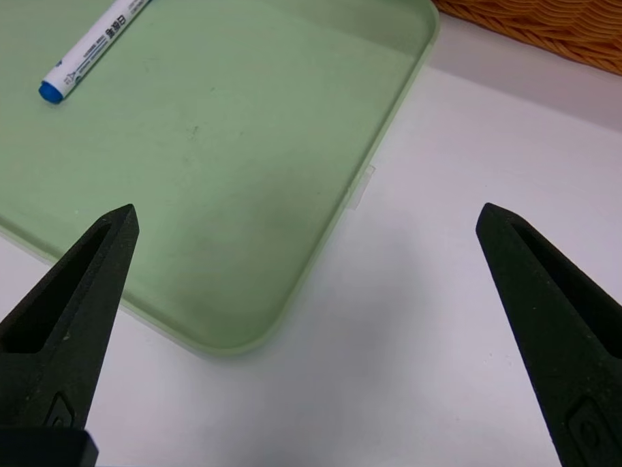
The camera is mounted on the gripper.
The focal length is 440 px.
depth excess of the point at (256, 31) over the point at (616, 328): 0.219 m
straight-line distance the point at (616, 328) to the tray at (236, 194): 0.203 m
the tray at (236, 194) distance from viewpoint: 0.257 m
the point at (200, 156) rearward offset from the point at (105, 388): 0.051 m
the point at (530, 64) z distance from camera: 0.293 m
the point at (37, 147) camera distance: 0.271 m
